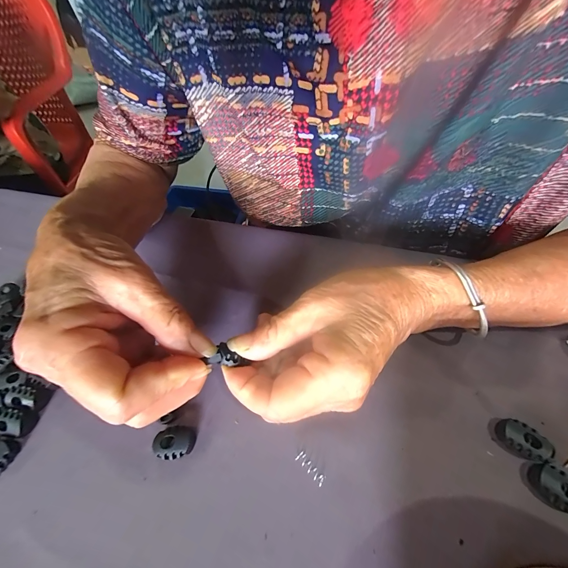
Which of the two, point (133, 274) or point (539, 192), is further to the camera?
point (539, 192)

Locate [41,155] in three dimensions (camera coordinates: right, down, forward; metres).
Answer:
(-0.530, -0.281, 0.568)

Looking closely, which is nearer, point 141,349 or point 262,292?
point 141,349

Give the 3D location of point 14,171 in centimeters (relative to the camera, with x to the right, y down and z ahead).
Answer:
(-54.9, -22.9, 52.7)

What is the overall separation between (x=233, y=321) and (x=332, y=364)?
100mm

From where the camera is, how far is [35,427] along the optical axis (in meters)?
0.165

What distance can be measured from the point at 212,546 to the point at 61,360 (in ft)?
0.389

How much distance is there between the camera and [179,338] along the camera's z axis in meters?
0.135

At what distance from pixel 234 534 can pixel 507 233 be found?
0.282 m

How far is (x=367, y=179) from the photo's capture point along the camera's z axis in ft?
0.666

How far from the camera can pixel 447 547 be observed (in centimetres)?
12.5

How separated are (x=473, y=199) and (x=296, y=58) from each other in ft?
0.514

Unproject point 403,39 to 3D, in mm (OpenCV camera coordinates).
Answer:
(61, -124, 133)

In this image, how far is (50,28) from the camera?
0.554m

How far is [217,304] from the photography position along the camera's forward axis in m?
0.209

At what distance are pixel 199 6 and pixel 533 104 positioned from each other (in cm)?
19.9

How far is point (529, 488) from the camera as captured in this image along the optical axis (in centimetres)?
13.6

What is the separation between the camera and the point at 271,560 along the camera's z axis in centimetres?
12.6

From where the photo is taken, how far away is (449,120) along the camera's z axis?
0.153m

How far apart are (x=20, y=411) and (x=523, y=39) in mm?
334

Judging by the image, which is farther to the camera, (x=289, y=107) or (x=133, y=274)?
(x=289, y=107)
